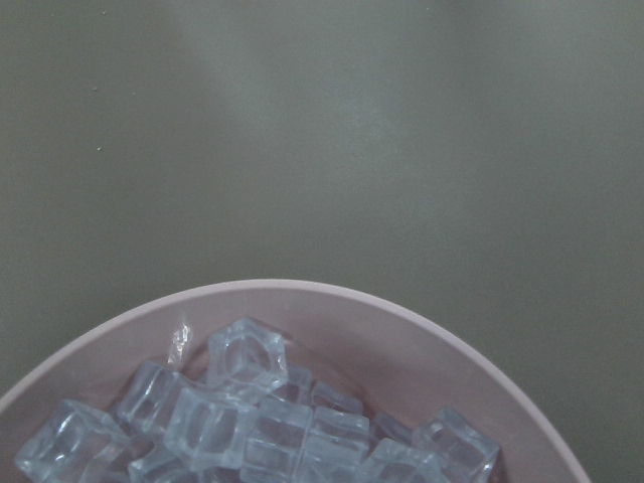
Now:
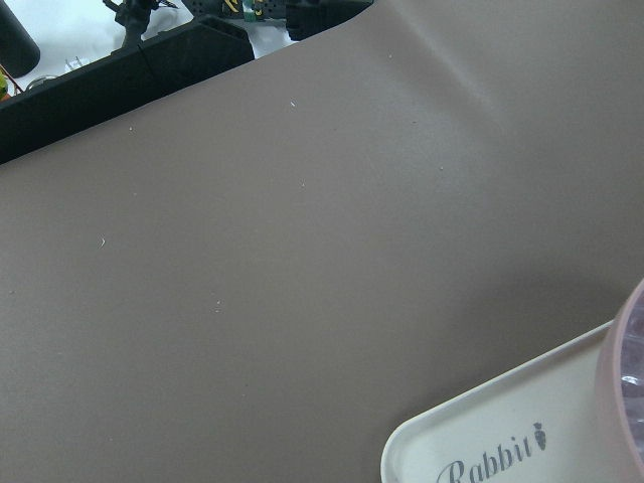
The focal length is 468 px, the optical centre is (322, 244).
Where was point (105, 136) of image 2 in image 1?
out of view
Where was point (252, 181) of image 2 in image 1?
out of view
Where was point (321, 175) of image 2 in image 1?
out of view
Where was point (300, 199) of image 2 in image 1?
out of view
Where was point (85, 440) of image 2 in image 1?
out of view
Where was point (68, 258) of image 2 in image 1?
out of view
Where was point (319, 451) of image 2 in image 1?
out of view
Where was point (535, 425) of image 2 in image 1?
out of view
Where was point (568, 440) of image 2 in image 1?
out of view
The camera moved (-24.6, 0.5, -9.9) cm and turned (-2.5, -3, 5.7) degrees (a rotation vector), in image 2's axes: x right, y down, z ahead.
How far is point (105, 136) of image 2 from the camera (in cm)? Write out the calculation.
Match in image 1: out of view, so can't triangulate
Depth ≈ 46.6 cm
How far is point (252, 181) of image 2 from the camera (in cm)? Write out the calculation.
Match in image 1: out of view, so can't triangulate
Depth ≈ 42.9 cm
